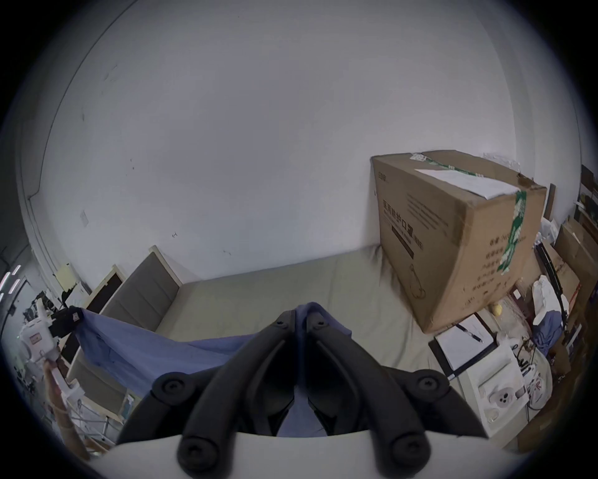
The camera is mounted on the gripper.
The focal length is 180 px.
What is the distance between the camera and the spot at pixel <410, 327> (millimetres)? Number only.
515
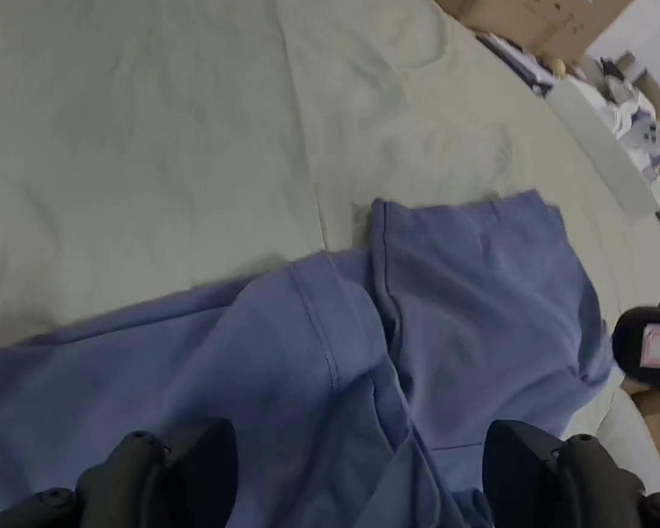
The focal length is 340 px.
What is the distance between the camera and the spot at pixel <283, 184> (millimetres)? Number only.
193
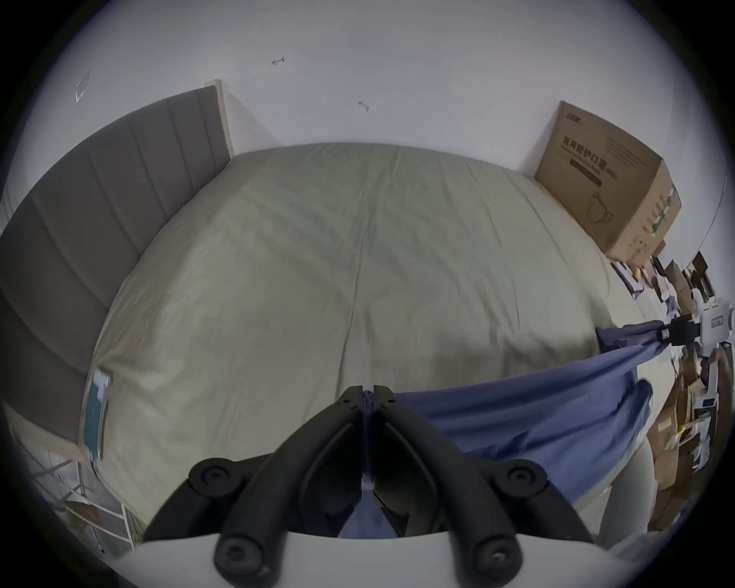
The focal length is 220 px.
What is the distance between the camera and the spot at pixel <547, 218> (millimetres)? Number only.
517
